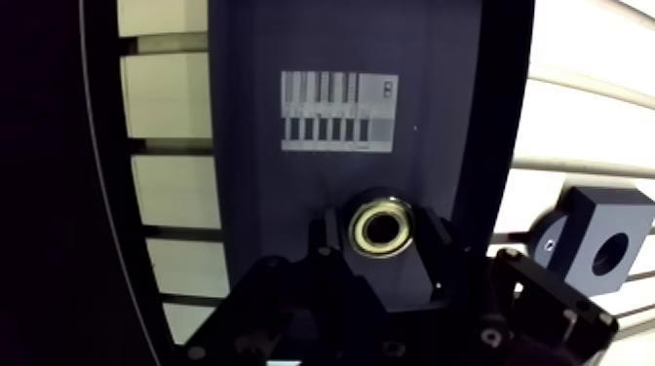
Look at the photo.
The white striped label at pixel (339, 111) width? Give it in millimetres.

It measures about 50 millimetres.

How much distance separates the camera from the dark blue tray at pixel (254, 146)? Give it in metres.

Depth: 0.164 metres.

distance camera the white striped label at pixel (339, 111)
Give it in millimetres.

I'd estimate 159 millimetres.

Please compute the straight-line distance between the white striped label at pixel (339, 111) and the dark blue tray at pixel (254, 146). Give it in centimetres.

About 4.0 centimetres, straight-line.

